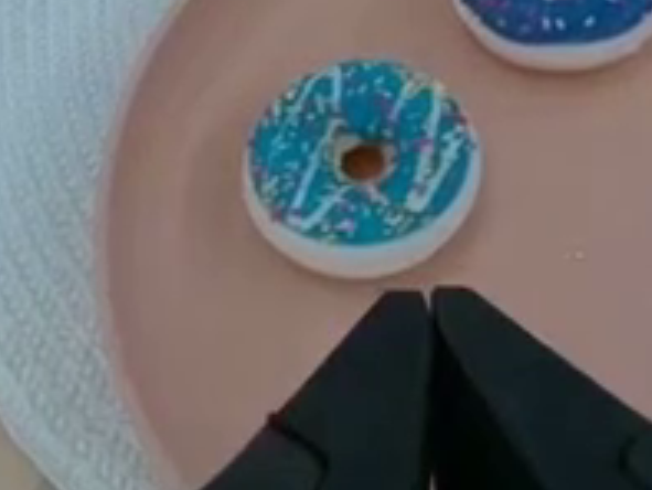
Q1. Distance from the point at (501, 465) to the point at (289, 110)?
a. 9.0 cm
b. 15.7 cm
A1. b

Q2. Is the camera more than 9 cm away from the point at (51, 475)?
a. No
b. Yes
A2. b

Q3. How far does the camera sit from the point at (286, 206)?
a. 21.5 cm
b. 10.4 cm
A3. a

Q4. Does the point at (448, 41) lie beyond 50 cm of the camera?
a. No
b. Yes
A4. a

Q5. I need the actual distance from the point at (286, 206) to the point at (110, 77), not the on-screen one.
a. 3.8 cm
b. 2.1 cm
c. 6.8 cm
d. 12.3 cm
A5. c

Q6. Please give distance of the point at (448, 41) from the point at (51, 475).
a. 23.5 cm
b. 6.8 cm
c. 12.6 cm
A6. c

